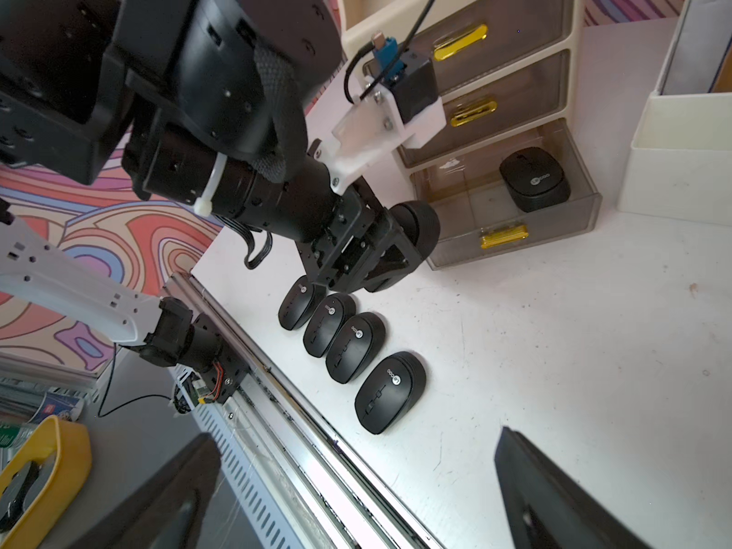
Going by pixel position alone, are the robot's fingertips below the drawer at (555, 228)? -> Yes.
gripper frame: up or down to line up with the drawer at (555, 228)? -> Down.
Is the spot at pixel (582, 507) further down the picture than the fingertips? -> Yes.
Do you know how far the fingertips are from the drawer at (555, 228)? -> 36.0 cm.
